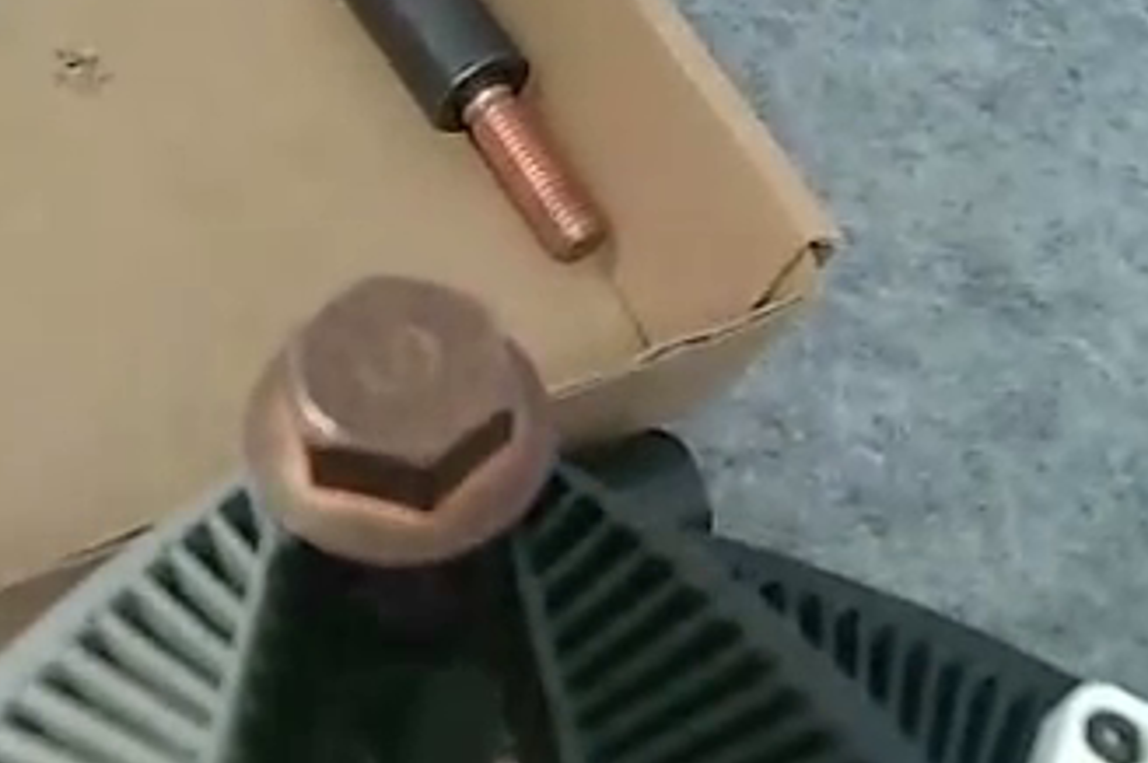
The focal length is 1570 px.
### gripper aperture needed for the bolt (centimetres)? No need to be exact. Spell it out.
Two centimetres.

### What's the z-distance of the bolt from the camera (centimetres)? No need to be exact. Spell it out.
Eleven centimetres.

